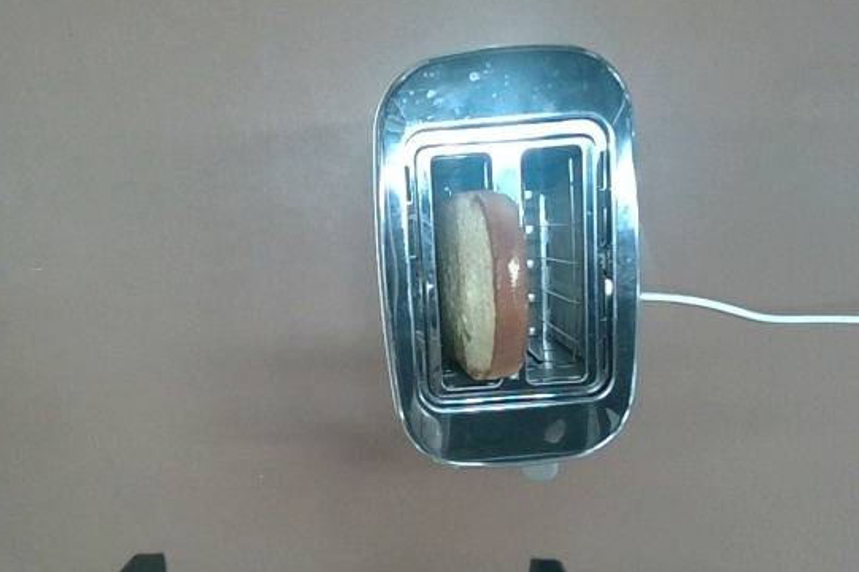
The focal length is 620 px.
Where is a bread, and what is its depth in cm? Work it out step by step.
Position in the image: (480, 234)
Opposite edges: (477, 191), (489, 378)
Size in pixels = √((489 - 477)² + (378 - 191)²) = 187 px
Actual size ≈ 10.1 cm
Distance from the camera = focal length · actual size / size in pixels = 620 · 10.1 / 187 = 33.5 cm
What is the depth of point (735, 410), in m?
0.565
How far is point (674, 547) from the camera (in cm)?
59.3
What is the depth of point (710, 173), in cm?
52.7
